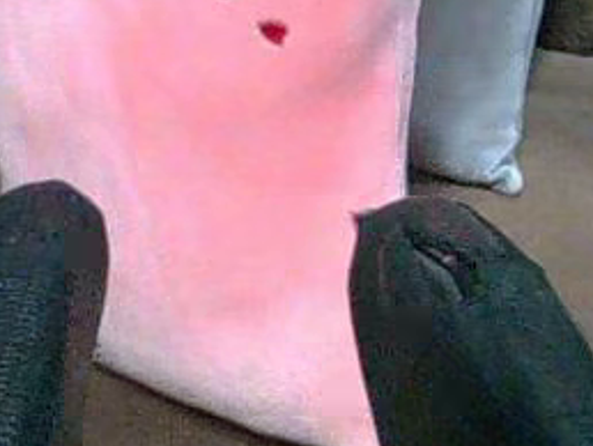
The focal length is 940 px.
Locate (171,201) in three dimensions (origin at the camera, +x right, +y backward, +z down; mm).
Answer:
(-58, -432, -10)

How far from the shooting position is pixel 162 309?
1.505 feet

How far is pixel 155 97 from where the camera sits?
1.346 ft

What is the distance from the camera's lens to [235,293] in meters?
0.445

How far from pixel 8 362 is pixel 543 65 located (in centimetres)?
71.4

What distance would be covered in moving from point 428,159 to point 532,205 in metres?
0.070

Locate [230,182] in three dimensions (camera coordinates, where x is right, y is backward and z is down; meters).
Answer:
(-0.030, -0.420, -0.018)

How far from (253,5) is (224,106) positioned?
0.047 metres

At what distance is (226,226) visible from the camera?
16.97 inches

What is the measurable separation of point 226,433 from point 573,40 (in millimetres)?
411

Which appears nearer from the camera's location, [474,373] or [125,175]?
[474,373]

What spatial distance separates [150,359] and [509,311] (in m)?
0.412

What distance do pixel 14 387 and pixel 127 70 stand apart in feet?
1.179

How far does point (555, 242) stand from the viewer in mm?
613

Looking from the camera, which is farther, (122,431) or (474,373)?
(122,431)

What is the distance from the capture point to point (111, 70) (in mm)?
414

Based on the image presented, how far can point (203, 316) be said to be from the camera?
454mm

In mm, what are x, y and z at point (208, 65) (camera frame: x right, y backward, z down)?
(-37, -395, -67)

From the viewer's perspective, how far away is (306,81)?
0.392 m

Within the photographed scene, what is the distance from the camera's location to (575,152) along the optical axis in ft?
2.184
